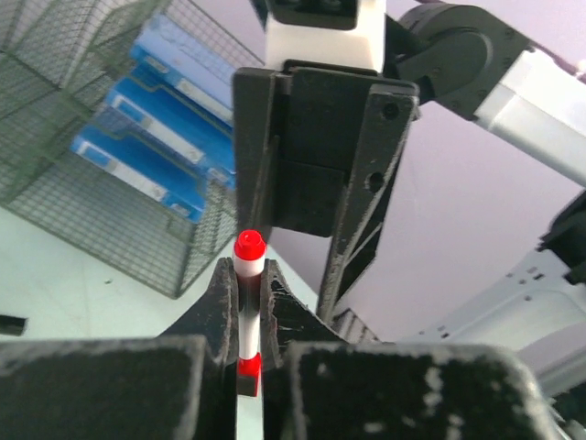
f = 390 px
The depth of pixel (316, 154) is 21.3 centimeters.
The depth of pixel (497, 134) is 29.0 centimeters.
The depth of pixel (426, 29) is 24.7 centimeters.
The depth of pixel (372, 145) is 18.5 centimeters.
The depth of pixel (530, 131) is 28.6 centimeters.
